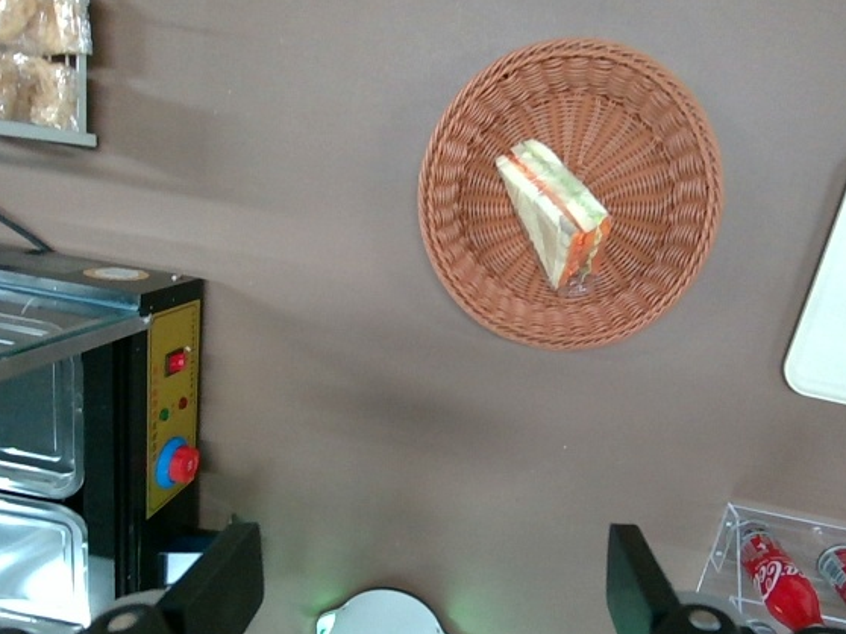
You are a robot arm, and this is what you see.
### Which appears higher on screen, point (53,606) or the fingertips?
the fingertips

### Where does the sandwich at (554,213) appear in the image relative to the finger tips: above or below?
above

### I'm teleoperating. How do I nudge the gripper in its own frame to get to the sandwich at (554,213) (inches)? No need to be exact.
right 3 inches; up 4 inches; forward 15 inches

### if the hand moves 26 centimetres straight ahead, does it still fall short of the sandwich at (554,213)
yes

